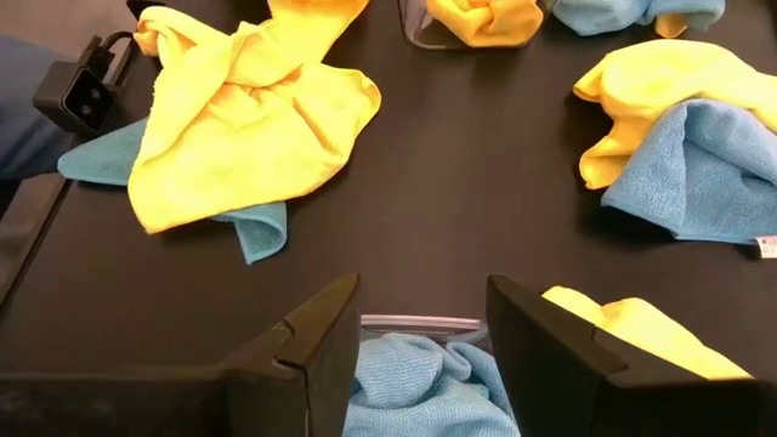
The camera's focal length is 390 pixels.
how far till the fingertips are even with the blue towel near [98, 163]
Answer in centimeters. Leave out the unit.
22.3
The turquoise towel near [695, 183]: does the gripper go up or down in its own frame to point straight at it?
down
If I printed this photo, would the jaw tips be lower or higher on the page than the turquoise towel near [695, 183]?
lower
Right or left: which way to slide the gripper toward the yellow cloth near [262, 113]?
left
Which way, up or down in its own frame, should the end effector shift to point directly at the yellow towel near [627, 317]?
down
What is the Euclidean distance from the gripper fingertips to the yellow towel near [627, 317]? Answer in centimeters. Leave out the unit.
27.3
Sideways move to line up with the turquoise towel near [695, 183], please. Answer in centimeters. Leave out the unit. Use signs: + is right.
26.5
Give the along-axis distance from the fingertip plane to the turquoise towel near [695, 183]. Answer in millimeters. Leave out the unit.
248
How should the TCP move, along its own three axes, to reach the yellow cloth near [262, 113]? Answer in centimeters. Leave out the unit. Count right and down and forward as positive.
-11.9, -2.5, 24.6
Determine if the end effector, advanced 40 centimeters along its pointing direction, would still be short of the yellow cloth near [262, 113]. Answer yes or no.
no
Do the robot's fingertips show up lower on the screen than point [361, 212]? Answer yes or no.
yes
